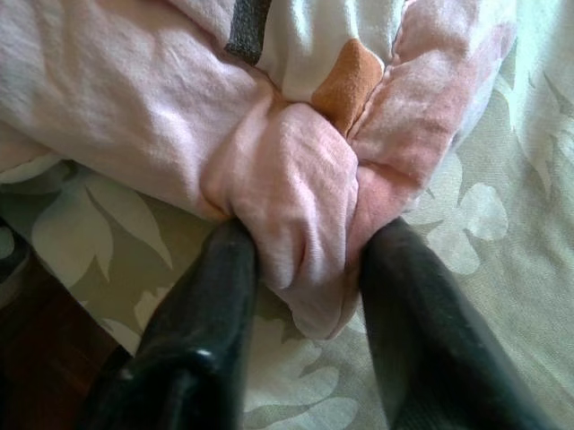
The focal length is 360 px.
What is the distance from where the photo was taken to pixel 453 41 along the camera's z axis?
89 mm

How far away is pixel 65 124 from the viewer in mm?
85

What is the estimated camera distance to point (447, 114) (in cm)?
8.7

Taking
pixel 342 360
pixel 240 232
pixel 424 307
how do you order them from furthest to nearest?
pixel 342 360
pixel 240 232
pixel 424 307

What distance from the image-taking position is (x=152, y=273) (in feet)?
0.372

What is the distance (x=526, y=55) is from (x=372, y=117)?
0.287ft

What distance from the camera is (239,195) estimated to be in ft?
0.280

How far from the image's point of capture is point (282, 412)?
115mm

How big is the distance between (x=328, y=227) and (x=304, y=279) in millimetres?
15

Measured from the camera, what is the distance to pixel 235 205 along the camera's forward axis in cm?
8.6

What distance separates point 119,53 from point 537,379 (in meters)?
0.150

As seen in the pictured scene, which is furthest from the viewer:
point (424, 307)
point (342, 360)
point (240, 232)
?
point (342, 360)

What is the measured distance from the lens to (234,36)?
8.6 centimetres

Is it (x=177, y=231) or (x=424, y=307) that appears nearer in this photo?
(x=424, y=307)

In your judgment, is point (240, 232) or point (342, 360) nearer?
point (240, 232)

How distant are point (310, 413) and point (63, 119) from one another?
10.9 centimetres

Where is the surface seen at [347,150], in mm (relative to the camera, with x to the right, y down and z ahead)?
(15, -14, 85)

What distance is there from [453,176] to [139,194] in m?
0.099

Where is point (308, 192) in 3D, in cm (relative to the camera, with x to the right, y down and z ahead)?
(0.6, -0.4, 8.0)

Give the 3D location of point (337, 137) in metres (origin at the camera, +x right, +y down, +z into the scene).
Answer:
(0.013, -0.018, 0.086)

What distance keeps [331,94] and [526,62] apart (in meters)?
0.093

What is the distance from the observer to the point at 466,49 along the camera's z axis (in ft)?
0.293

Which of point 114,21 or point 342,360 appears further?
point 342,360
